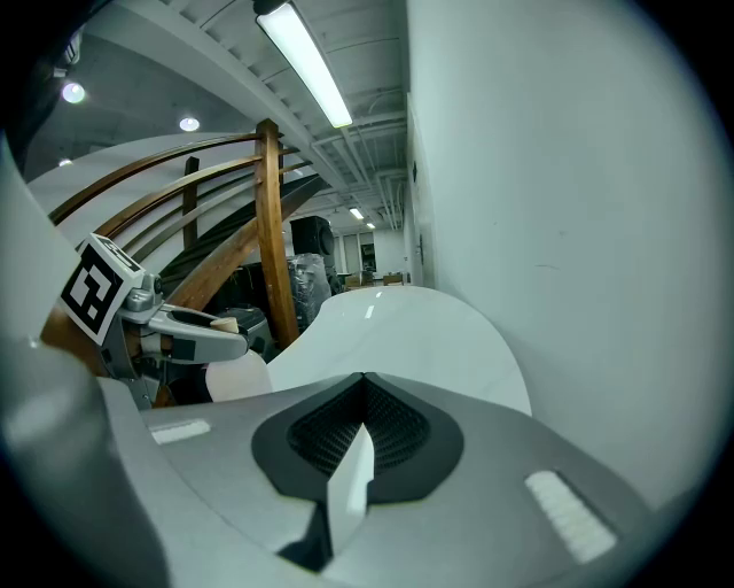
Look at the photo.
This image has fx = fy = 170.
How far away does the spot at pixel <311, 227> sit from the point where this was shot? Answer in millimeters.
About 2341 mm from the camera.

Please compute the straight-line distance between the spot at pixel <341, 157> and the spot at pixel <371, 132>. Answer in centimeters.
roughly 85.0 cm

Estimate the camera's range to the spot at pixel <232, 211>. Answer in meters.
2.073 m from the camera.

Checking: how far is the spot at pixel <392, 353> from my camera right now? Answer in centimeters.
34.6 cm.

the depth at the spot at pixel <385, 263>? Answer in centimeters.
I'd say 388.4 cm.

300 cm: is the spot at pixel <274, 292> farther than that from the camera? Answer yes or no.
no

